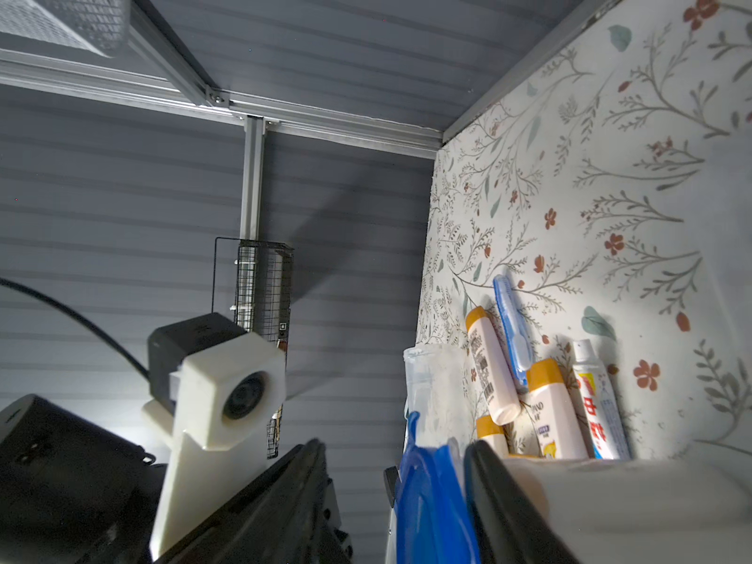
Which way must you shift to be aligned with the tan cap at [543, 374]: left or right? right
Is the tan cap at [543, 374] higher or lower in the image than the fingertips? higher
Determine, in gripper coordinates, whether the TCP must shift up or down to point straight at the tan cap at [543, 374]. down
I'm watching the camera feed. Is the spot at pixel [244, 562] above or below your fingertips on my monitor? below
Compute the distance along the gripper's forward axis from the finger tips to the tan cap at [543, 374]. 126mm
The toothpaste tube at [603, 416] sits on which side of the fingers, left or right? right
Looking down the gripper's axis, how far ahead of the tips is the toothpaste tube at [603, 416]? 82mm
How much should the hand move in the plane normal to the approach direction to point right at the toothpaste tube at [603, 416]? 129mm to the right and 77mm down
